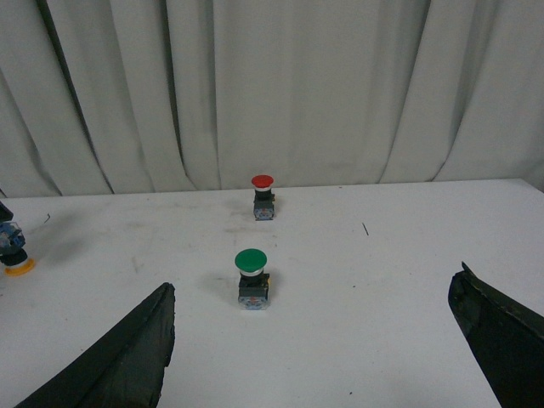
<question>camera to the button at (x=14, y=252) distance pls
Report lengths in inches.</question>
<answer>Around 19.1 inches.</answer>
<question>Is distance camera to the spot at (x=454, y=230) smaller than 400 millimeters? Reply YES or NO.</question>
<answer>NO.</answer>
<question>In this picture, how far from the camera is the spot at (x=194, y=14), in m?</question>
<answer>Around 0.513 meters.</answer>
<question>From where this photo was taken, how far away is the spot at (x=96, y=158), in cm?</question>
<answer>Around 65.8 centimeters.</answer>
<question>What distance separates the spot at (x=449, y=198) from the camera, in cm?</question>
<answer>Around 65.7 centimeters.</answer>
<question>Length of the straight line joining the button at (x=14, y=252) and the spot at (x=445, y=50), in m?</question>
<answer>Around 0.736 meters.</answer>
